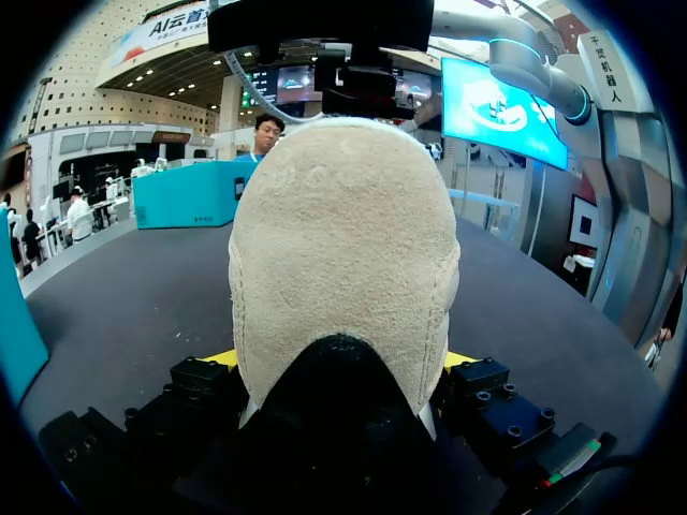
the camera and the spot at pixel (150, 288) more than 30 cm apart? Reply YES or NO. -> NO
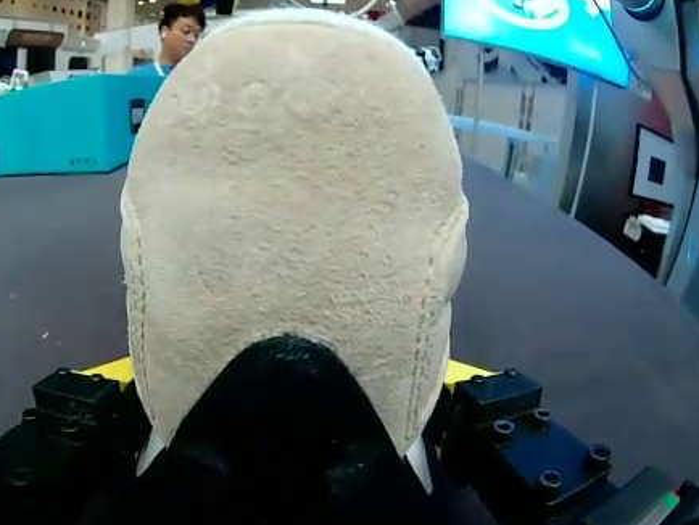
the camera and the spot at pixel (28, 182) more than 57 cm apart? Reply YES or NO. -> NO
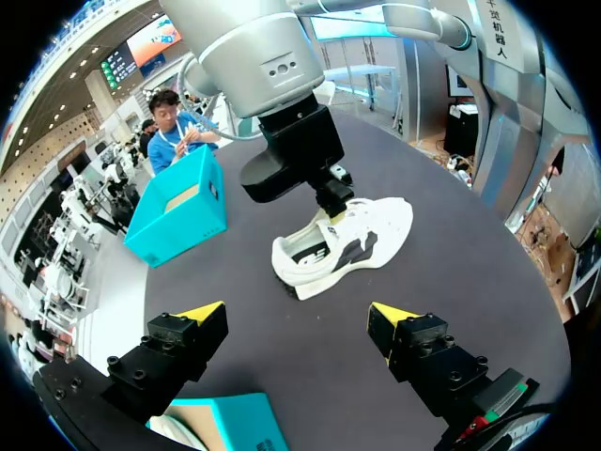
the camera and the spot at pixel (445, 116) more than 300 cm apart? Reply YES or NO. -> NO
